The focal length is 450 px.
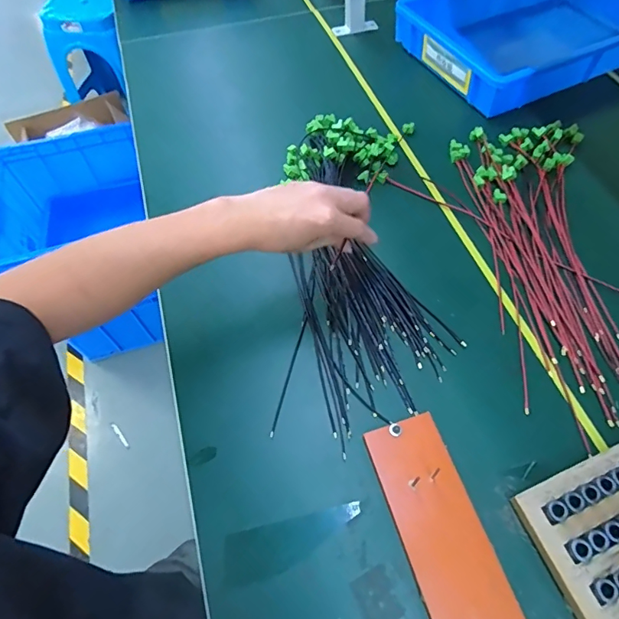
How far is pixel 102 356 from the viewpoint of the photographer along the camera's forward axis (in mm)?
1246

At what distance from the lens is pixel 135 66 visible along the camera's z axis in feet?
2.66

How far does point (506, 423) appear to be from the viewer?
439 mm

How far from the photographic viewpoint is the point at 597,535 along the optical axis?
0.35m

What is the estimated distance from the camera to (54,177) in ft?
3.74

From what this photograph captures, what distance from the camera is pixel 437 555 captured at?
1.232ft

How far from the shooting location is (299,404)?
0.46m

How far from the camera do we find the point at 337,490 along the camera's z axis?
41.7 centimetres

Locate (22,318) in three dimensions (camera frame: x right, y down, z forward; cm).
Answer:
(-22.1, 0.7, 36.3)

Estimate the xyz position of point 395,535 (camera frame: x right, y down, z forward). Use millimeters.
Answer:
(77, 201, 392)

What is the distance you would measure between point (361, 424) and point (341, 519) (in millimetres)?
89

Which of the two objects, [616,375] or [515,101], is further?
[515,101]

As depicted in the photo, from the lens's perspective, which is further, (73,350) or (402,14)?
(73,350)

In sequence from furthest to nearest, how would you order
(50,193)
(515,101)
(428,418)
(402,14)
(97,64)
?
(97,64) > (50,193) > (402,14) > (515,101) > (428,418)

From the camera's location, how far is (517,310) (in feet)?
1.64

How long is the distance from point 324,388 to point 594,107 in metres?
0.64

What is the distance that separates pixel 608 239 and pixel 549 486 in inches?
14.98

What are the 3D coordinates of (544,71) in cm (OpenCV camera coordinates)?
(35.7, -36.0, 65.0)

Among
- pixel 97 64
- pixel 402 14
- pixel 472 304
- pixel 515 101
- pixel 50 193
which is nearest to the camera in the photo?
pixel 472 304

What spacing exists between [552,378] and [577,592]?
0.641ft

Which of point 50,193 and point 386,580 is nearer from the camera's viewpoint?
point 386,580

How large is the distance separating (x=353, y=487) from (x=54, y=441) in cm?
25.9

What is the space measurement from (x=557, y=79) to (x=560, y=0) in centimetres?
31.8
